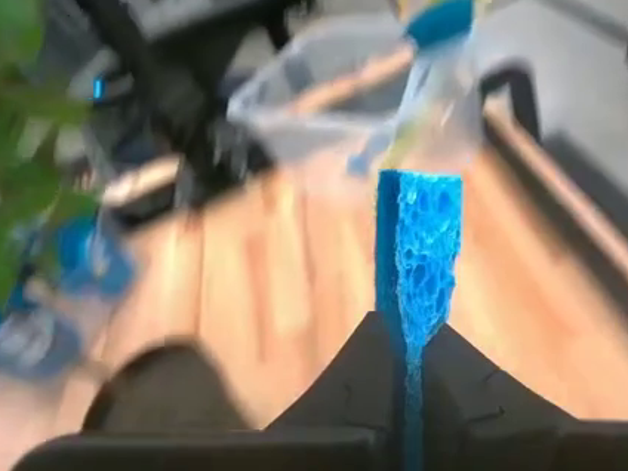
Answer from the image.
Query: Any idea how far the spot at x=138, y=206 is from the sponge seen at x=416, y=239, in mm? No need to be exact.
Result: 746 millimeters
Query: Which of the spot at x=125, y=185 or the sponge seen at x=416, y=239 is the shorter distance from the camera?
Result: The sponge seen at x=416, y=239
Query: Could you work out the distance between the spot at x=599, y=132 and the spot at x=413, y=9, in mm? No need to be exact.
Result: 1533 millimeters
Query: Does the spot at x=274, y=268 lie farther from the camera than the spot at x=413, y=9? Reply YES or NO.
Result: YES
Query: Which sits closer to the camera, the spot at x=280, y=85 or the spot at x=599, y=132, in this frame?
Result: The spot at x=280, y=85
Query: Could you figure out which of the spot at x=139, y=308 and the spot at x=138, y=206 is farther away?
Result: The spot at x=138, y=206
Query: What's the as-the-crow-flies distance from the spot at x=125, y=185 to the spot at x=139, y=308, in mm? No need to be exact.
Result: 322 millimeters
